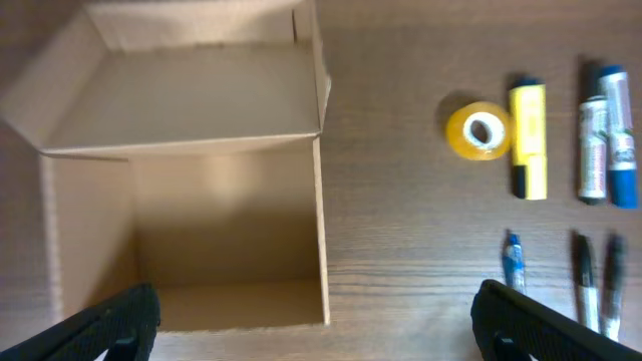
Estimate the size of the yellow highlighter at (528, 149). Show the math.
Actual span ≈ 11.6 cm
Edges: (526, 78), (531, 198)
Apparent span = sqrt((531 - 526)^2 + (198 - 78)^2) = 120 px
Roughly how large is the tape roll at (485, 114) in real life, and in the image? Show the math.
Actual span ≈ 5.3 cm
Edges: (478, 102), (478, 159)
Apparent span = 159 - 102 = 57 px
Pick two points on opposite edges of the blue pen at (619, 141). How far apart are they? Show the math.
Actual span ≈ 13.9 cm
Edges: (612, 65), (626, 208)
Apparent span = sqrt((626 - 612)^2 + (208 - 65)^2) = 144 px
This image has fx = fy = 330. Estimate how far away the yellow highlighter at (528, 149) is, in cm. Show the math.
Distance = focal length * actual span / apparent span = 330 * 11.6 / 120 = 31.9 cm
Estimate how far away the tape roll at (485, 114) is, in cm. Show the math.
Distance = focal length * actual span / apparent span = 330 * 5.3 / 57 = 30.7 cm
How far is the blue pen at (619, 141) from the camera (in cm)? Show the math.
Distance = focal length * actual span / apparent span = 330 * 13.9 / 144 = 31.9 cm
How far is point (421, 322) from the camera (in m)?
0.332
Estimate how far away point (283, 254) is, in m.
0.326
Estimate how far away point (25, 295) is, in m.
0.324
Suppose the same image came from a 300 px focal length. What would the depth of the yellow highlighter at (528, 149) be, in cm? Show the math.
Distance = focal length * actual span / apparent span = 300 * 11.6 / 120 = 29.0 cm
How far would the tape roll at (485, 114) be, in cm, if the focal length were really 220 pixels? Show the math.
Distance = focal length * actual span / apparent span = 220 * 5.3 / 57 = 20.5 cm
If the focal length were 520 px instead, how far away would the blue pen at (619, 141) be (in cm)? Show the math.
Distance = focal length * actual span / apparent span = 520 * 13.9 / 144 = 50.2 cm
